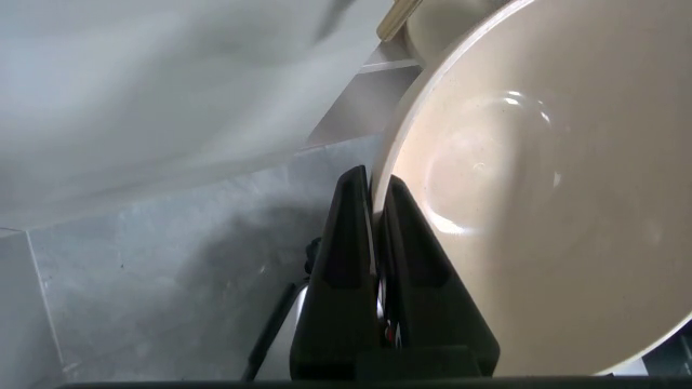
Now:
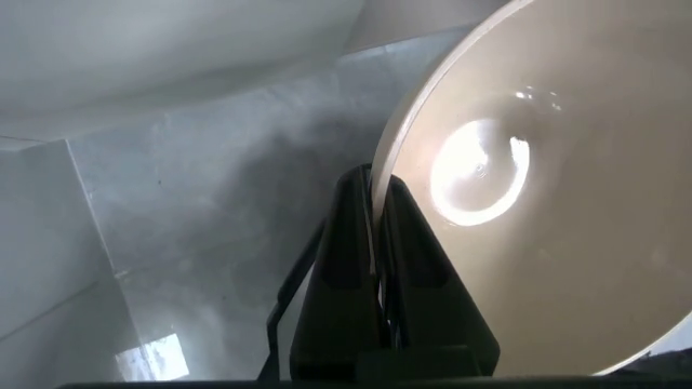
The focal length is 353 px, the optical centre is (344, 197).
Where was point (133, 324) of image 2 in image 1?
out of view
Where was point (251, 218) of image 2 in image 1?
[211, 296]
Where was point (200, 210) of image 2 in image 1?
[161, 291]
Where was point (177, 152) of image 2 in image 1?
[142, 237]
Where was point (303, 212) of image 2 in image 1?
[260, 286]
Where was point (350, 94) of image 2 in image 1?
[299, 182]
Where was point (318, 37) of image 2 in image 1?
[289, 143]
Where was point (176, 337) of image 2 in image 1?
out of view
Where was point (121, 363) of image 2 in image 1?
out of view
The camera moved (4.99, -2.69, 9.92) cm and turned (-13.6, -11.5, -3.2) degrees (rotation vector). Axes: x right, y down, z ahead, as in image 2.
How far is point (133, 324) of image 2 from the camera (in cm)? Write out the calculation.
Same point in image 1: out of view, so can't triangulate
Depth ≈ 61.4 cm
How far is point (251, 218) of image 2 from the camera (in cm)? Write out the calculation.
Same point in image 1: (211, 296)
Lens distortion: small
Corrected for the turn = (211, 296) rotated by (13.6, 11.5, 3.2) degrees = (288, 202)
Disparity in x = 288 − 251 = 37 px
Pixels from centre = 288 − 344 = -56 px
Depth = (focal length × move right − pixels from centre × move ahead) ÷ disparity = (353 × 4.99 − (-56) × 9.92) ÷ 37 = (1761.47 − (-555.52)) ÷ 37 = 2316.99 ÷ 37 = 62.6 cm
